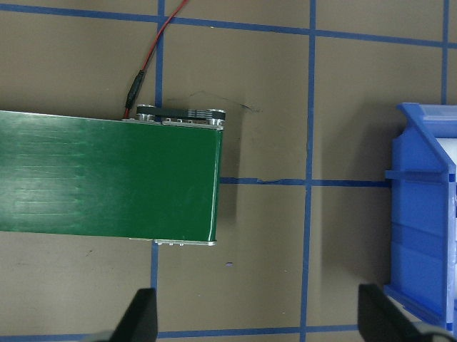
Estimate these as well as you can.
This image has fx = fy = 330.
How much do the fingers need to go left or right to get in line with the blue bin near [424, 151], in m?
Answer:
0.257 m right to line up with the blue bin near [424, 151].
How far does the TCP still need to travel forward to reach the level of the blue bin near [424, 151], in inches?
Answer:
Something like 11.9 in.
